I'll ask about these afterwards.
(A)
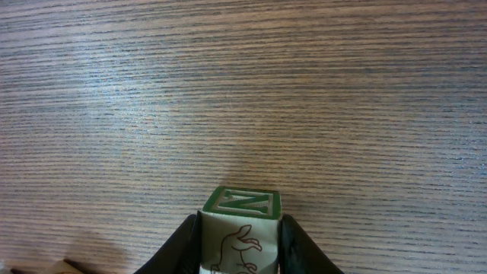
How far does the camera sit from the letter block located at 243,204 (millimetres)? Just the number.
97
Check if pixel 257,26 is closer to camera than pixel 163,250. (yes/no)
No.
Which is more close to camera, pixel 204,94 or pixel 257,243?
pixel 257,243
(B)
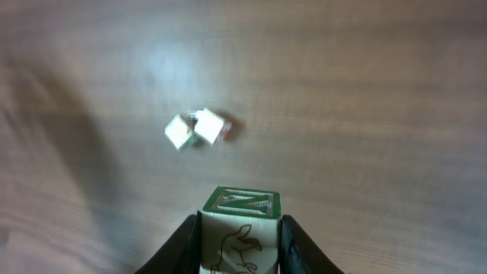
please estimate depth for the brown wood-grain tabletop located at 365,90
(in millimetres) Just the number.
265
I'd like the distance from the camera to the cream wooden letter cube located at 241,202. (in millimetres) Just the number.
100
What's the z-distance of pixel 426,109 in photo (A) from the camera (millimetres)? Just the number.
102
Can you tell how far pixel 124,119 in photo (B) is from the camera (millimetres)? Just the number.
371
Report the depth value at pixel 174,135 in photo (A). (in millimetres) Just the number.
119
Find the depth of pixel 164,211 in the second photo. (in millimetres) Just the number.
356
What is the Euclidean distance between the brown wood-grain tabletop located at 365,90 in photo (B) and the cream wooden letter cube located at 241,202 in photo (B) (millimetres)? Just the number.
225
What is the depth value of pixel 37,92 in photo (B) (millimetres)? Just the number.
431
